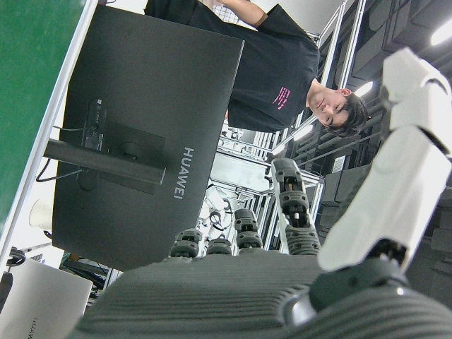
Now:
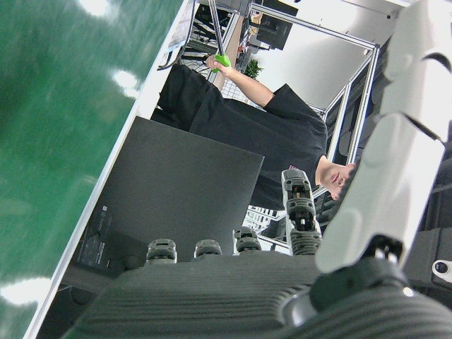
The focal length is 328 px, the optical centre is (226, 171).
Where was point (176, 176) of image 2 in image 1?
[163, 66]
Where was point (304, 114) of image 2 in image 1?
[297, 35]
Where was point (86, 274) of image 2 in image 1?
[88, 153]
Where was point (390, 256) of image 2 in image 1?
on the gripper
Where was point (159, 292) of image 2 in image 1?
on the gripper
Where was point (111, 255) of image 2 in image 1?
[110, 145]
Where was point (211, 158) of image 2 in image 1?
[194, 46]
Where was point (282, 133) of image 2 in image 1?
[274, 52]
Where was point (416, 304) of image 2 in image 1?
on the gripper
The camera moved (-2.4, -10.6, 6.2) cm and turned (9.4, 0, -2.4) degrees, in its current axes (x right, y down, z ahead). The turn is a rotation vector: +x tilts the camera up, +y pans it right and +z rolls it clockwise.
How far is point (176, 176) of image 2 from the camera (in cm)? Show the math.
In image 1: (163, 66)
Lens distortion: small
Without the rotation = (163, 66) rotated by (-9.4, 0, 2.4) degrees = (169, 120)
Parallax in y = 120 - 176 = -56 px
Pixels from centre = 120 - 171 = -51 px
Depth = (focal length * move down - pixels from centre * move ahead) / parallax = (328 * (-10.6) - (-51) * 6.2) / (-56) = (-3476.8 - (-316.2)) / (-56) = -3160.6 / (-56) = 56.4 cm
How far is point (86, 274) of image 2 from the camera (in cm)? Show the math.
In image 1: (88, 153)
Lens distortion: small
Without the rotation = (88, 153) rotated by (-9.4, 0, 2.4) degrees = (87, 201)
Parallax in y = 201 - 274 = -73 px
Pixels from centre = 201 - 171 = 30 px
Depth = (focal length * move down - pixels from centre * move ahead) / parallax = (328 * (-10.6) - 30 * 6.2) / (-73) = (-3476.8 - 186) / (-73) = -3662.8 / (-73) = 50.2 cm
